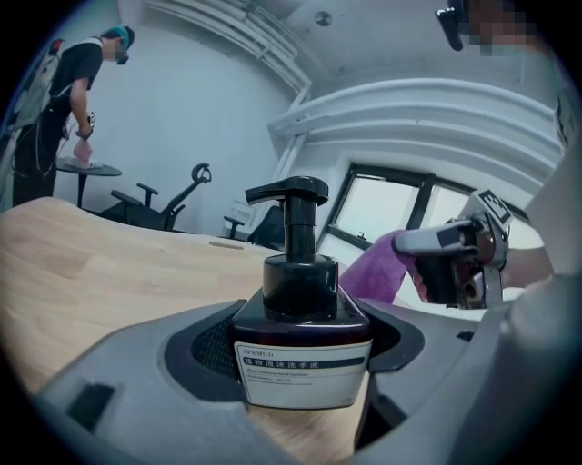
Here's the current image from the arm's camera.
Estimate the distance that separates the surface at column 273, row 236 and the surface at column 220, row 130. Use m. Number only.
1.51
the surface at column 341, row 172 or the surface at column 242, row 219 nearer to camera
surface at column 341, row 172
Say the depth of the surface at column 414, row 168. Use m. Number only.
1.00
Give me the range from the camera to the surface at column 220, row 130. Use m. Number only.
1.37
